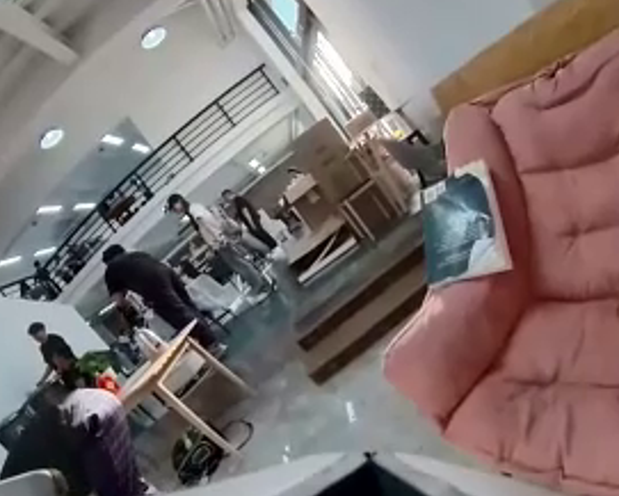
Find the book. Give the pixel, then the depth in inches.
x=464, y=225, 26 inches
Quick one: point x=119, y=366 nearer the lens than point x=583, y=467?
No.
What is the depth value of point x=441, y=3? Round it.
69 inches.
